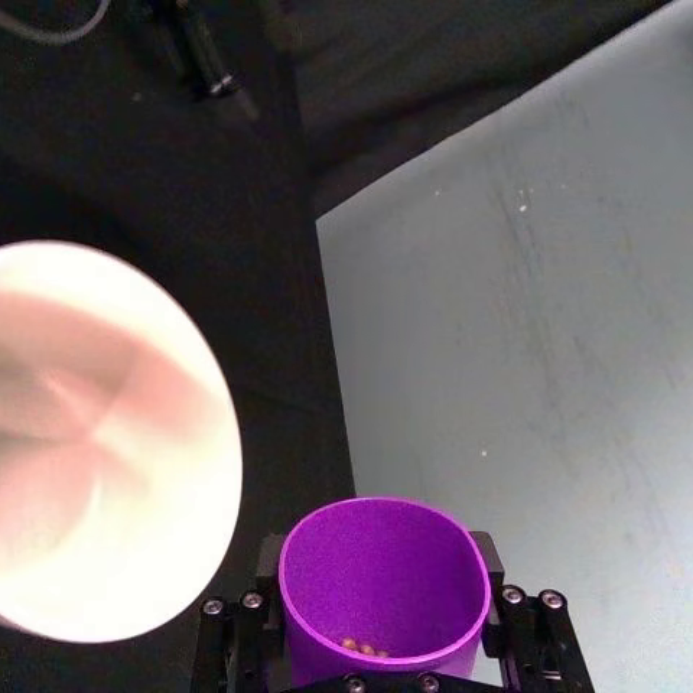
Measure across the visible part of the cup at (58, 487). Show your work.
Physical span: about 12.4 cm
Opposite edges: (58, 243), (58, 638)
Apparent span = 638 - 243 = 395 px
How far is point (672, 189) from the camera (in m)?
0.706
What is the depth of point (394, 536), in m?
0.160
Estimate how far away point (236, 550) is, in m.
0.343
